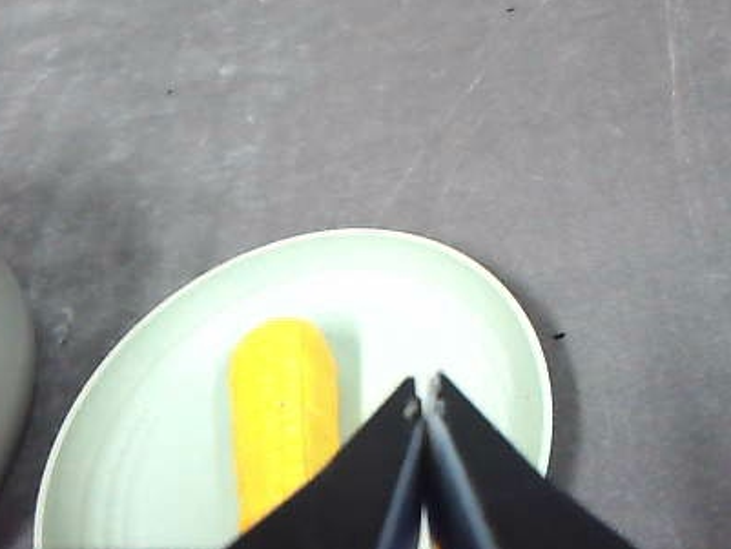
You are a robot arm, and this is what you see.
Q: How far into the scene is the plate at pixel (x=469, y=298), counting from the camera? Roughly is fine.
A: 34 cm
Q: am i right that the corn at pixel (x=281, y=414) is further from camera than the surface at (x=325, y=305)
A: no
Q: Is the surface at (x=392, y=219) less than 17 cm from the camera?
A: no
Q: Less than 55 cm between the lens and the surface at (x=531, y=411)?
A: yes
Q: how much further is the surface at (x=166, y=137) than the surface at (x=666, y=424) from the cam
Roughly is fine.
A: 22 cm
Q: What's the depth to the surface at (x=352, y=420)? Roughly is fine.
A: 34 cm
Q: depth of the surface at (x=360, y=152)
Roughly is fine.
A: 45 cm
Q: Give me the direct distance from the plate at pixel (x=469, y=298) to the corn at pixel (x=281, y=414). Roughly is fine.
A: 9 cm
